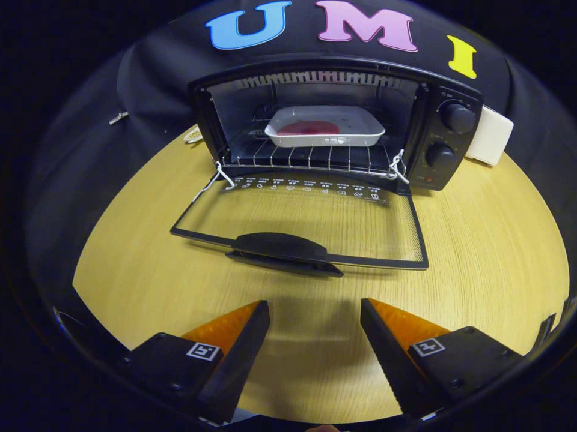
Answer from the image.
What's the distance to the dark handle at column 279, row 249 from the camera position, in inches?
Estimated at 6.6 inches.
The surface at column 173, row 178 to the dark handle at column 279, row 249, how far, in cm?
Roughly 31.3 centimetres.
